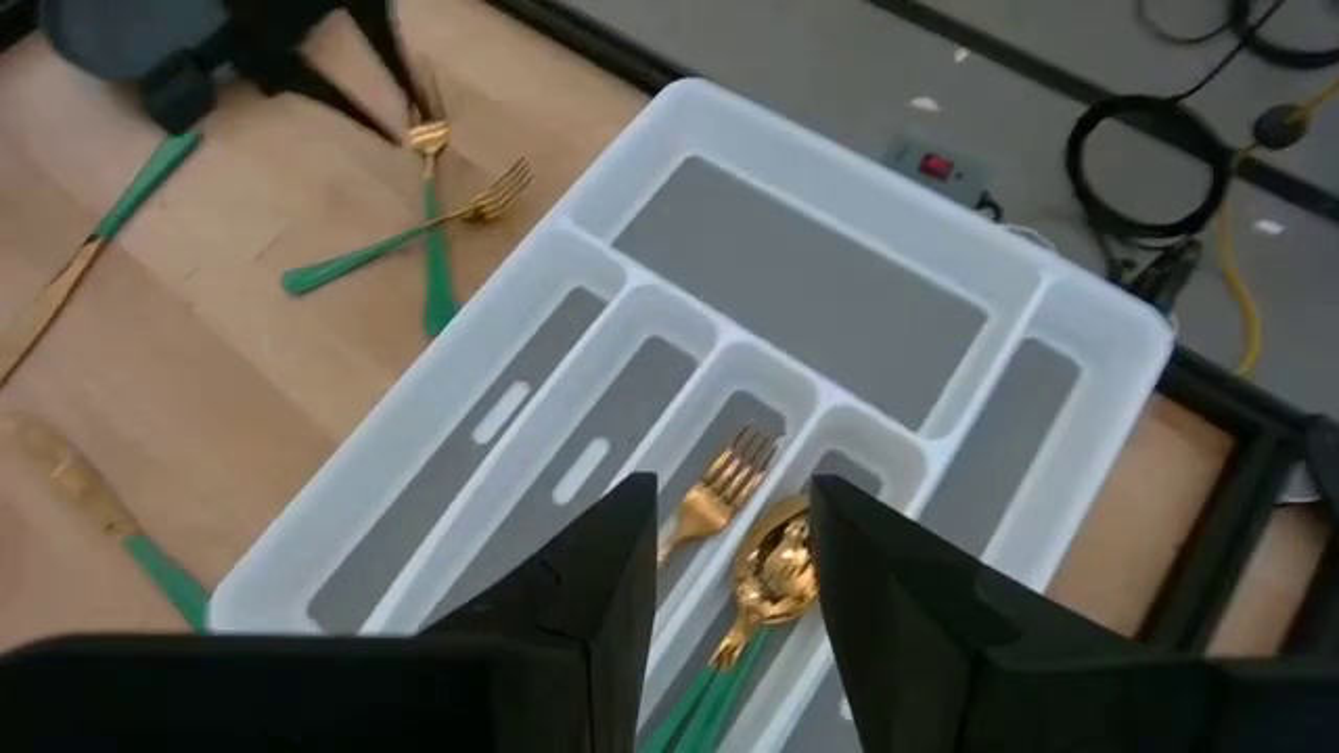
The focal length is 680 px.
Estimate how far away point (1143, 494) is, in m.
0.346
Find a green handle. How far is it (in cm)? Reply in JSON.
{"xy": [178, 153], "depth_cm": 46.6}
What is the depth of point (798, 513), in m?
0.310
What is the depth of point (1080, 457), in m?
0.326
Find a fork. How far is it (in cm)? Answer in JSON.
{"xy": [718, 494], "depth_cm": 35.0}
